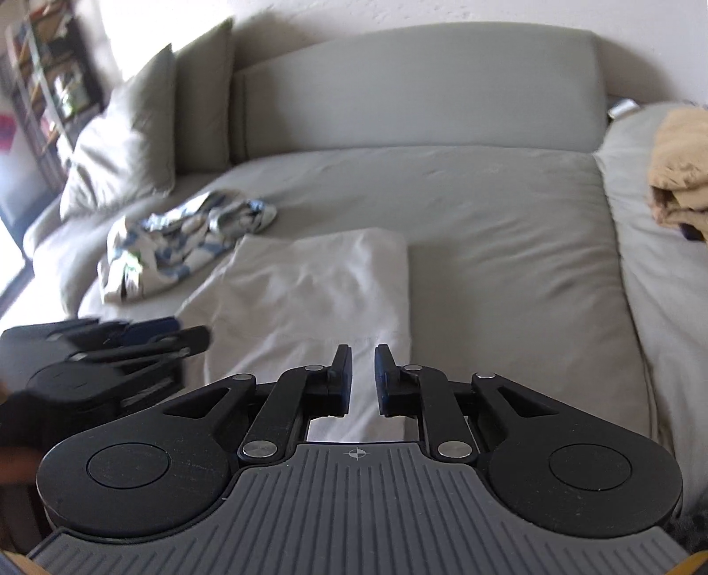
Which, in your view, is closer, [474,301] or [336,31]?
[474,301]

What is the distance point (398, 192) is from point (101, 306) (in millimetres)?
496

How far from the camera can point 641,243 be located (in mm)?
278

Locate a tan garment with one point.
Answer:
(682, 168)

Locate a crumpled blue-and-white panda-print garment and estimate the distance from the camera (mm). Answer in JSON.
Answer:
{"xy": [176, 247], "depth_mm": 457}

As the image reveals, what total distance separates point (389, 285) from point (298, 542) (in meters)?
0.280

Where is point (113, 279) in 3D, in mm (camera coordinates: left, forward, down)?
(353, 370, -4)

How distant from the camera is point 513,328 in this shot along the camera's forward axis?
0.245m

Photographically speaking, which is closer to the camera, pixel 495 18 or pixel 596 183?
pixel 596 183

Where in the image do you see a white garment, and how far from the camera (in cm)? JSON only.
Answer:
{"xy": [309, 291], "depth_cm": 32.4}

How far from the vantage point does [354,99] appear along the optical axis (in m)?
0.631

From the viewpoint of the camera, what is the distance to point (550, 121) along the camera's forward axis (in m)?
0.463

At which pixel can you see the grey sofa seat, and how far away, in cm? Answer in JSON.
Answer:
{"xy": [508, 247], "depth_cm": 33.3}

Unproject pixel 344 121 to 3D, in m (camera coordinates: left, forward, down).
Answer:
(0.039, 0.662, -0.353)

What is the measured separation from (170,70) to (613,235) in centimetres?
107.9

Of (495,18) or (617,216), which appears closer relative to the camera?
(617,216)

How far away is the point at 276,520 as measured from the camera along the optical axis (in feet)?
0.129

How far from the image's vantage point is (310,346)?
0.270 metres

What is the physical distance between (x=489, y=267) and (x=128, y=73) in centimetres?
172.0

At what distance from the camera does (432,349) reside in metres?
0.248

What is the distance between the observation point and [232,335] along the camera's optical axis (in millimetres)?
281
